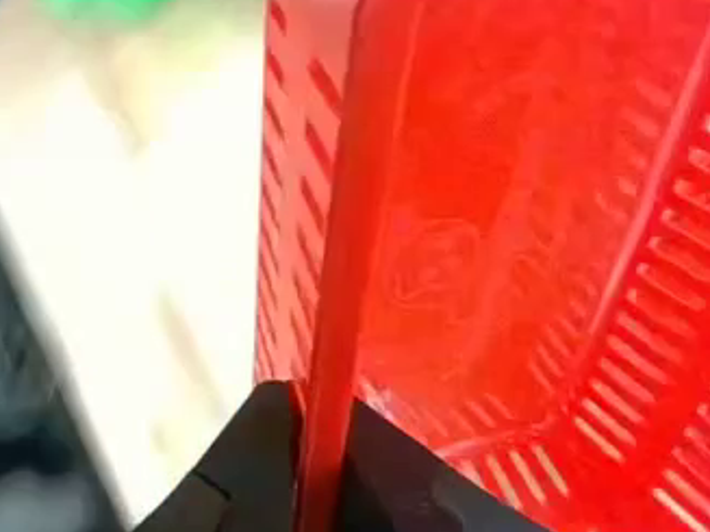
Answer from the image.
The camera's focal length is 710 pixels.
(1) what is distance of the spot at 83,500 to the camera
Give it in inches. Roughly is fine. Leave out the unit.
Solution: 16
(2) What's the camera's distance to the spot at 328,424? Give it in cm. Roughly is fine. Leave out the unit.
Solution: 8
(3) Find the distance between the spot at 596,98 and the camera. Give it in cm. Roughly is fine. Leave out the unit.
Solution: 16
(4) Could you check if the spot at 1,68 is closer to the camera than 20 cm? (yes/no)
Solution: No
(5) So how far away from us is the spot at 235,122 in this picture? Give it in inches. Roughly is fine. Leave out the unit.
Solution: 16
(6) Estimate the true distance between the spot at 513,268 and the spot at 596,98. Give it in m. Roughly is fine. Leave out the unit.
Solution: 0.04
